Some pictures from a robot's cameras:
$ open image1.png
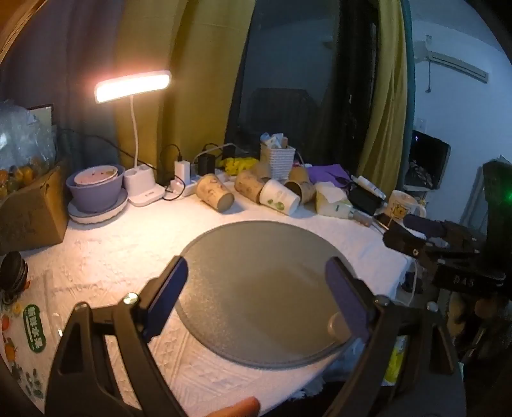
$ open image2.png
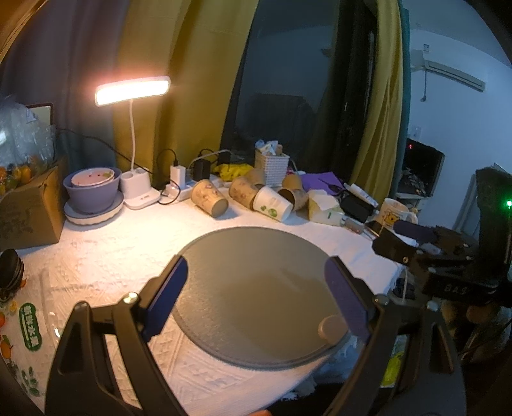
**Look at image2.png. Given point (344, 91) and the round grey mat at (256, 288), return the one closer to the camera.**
In the depth comparison of point (344, 91) and the round grey mat at (256, 288), the closer one is the round grey mat at (256, 288).

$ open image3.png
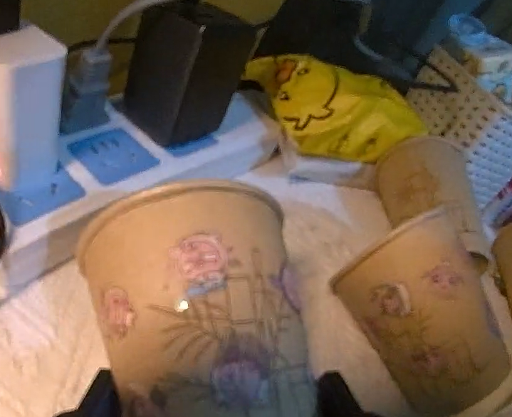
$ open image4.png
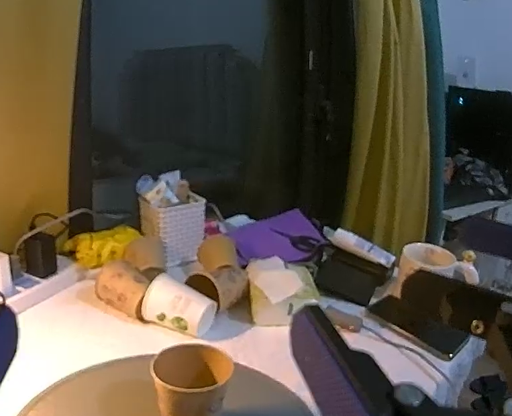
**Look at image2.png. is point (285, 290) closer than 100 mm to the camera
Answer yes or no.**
no

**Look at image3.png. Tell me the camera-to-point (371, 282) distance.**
Point (371, 282) sits 155 mm from the camera.

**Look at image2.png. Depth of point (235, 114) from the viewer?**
The range from the camera to point (235, 114) is 651 mm.

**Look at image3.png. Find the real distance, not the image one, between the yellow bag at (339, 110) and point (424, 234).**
The real-world distance between the yellow bag at (339, 110) and point (424, 234) is approximately 99 mm.

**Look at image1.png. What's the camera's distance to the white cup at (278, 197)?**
From the lens, the white cup at (278, 197) is about 469 mm away.

